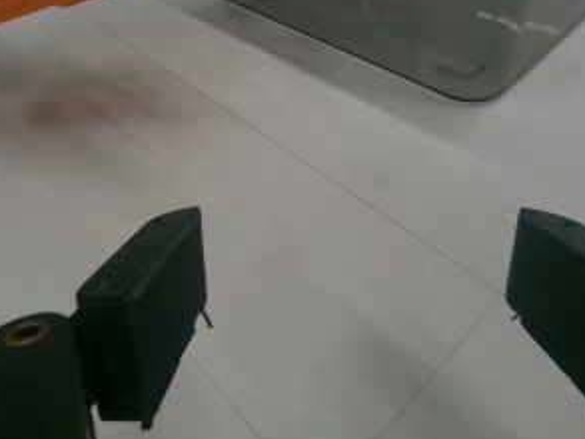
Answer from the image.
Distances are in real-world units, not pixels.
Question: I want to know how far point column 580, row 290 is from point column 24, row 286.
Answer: The segment joining point column 580, row 290 and point column 24, row 286 has a length of 19.9 centimetres.

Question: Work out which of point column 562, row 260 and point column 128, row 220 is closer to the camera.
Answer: The nearer to the camera, of point column 562, row 260 and point column 128, row 220, is point column 562, row 260.

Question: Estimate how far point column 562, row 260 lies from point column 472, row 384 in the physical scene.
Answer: Between point column 472, row 384 and point column 562, row 260, the distance is 7.4 centimetres.

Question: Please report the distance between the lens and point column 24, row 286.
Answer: Seen from the camera, point column 24, row 286 lies at a depth of 18.7 centimetres.

